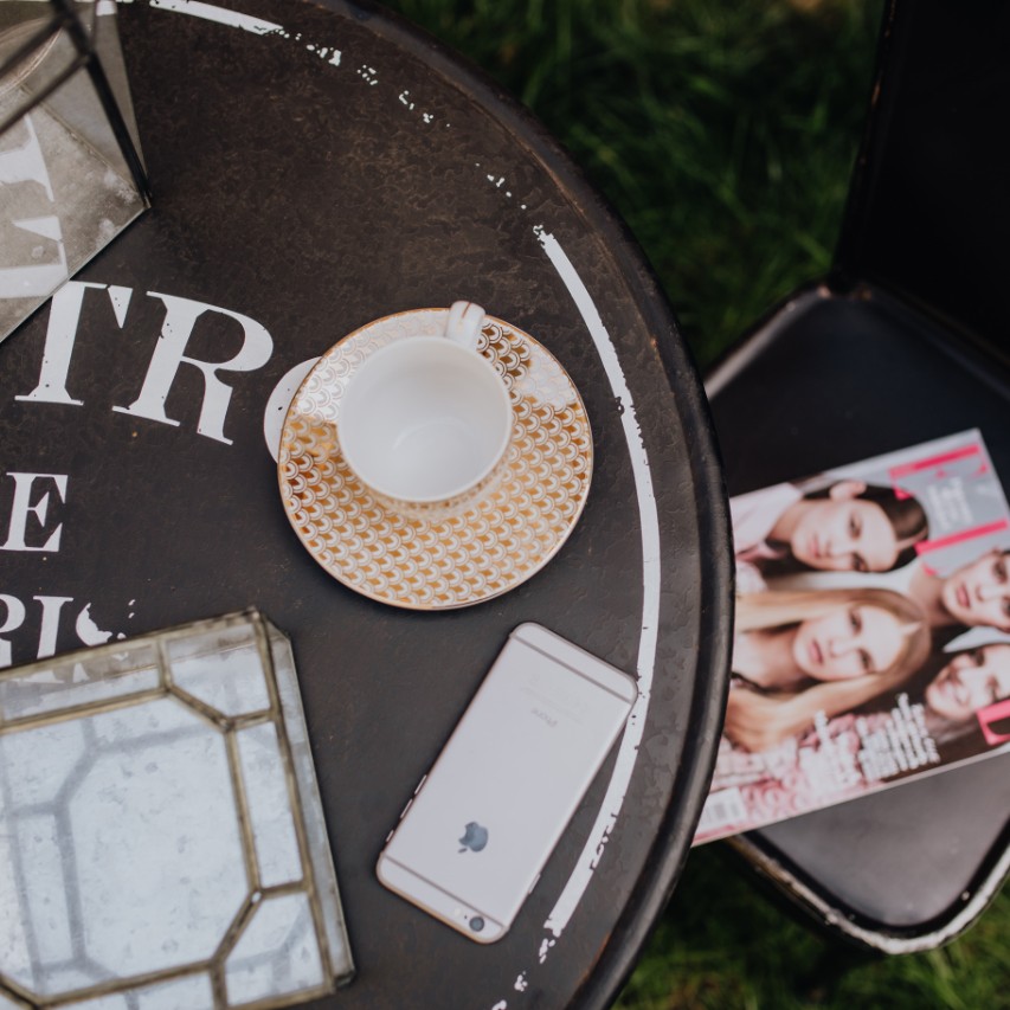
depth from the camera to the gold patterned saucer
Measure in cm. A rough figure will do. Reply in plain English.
In this image, the depth of the gold patterned saucer is roughly 69 centimeters.
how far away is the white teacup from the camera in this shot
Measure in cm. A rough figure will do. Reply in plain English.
In this image, the depth of the white teacup is roughly 71 centimeters.
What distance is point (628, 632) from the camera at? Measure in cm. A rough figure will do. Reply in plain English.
Relative to the camera, point (628, 632) sits at a depth of 70 centimeters.
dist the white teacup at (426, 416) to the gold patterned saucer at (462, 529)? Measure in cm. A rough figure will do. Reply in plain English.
The distance of the white teacup at (426, 416) from the gold patterned saucer at (462, 529) is about 6 centimeters.
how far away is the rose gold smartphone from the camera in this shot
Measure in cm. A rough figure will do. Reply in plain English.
The estimated depth of the rose gold smartphone from the camera is 67 centimeters.
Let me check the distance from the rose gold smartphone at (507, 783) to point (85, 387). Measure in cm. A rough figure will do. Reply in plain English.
The rose gold smartphone at (507, 783) and point (85, 387) sit about 28 centimeters from each other.
